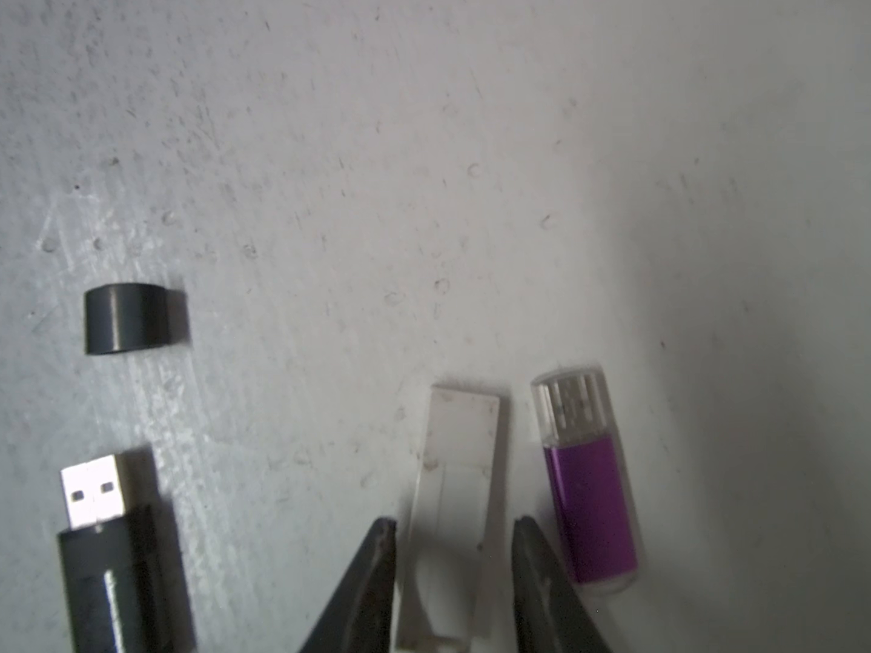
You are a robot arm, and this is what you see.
The planar move that aligns the end effector with the purple drive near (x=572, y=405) is 3 cm to the right and 2 cm up.
The gripper's remaining advance to be level with the purple drive is 2 cm.
